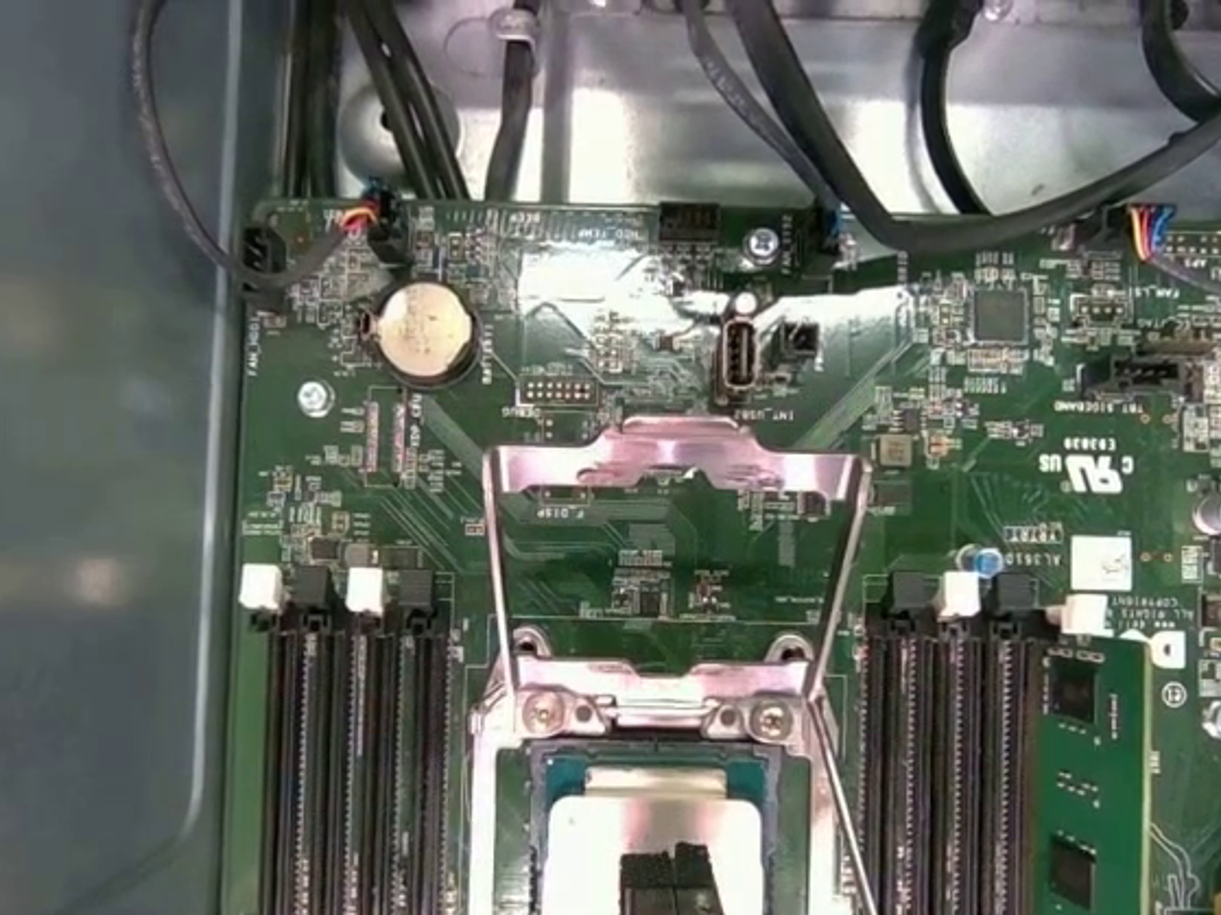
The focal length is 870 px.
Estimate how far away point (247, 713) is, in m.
0.179
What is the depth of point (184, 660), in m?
0.169
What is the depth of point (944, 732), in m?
0.178
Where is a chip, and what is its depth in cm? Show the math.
Position in the image: (999, 311)
Opposite edges: (973, 315), (1027, 315)
Span in pixels = 1027 − 973 = 54 px
True span ≈ 1.2 cm
Depth = focal length × true span / span in pixels = 870 × 1.2 / 54 = 19.3 cm
